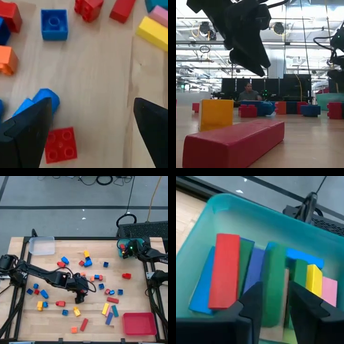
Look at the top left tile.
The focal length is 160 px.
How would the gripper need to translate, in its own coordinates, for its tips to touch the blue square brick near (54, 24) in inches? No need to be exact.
left 2, up 2 and forward 5
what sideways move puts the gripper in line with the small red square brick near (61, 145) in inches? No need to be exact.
left 1
